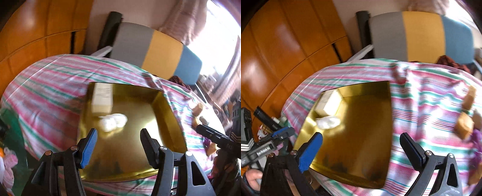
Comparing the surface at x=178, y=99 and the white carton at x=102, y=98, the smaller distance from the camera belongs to the white carton at x=102, y=98.
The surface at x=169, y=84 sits 18.5 inches from the camera.
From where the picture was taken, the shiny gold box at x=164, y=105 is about 12.1 inches away.
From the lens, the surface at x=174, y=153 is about 2.7 inches away.
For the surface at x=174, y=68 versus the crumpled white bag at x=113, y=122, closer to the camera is the crumpled white bag at x=113, y=122.
